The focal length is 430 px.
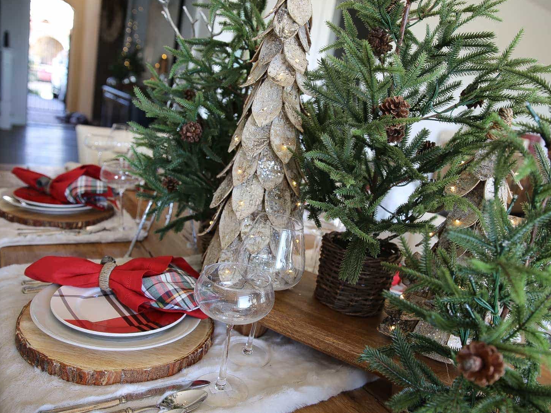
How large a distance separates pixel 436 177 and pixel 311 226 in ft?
2.39

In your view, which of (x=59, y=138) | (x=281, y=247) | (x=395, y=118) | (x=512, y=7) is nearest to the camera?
(x=395, y=118)

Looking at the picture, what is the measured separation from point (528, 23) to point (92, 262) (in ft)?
18.3

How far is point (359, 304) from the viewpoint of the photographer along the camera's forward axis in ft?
2.75

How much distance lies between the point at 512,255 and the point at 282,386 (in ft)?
1.40

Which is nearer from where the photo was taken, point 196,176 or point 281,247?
point 281,247

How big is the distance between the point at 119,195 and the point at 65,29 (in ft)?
45.9

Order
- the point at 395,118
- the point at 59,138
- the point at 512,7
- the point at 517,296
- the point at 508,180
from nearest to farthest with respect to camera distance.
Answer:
1. the point at 517,296
2. the point at 395,118
3. the point at 508,180
4. the point at 512,7
5. the point at 59,138

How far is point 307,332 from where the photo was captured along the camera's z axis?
768mm

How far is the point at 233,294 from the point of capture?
651 mm

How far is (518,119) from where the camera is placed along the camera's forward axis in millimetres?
1019

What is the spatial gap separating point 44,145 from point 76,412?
21.6 ft

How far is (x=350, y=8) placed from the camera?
2.86ft

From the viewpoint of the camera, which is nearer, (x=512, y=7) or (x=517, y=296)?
(x=517, y=296)

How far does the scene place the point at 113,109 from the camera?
7.87 metres

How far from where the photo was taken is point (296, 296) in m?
0.91

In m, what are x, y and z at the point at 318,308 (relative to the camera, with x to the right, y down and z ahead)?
(0.09, 0.21, 0.85)

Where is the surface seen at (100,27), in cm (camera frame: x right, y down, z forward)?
(-386, -396, 971)

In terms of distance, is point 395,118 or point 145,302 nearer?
point 395,118

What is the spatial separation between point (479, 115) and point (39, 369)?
818 millimetres

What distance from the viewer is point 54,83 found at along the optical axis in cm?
1354

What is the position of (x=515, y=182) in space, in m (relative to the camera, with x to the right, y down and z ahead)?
(0.30, -0.03, 0.53)

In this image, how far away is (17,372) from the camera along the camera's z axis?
64 centimetres
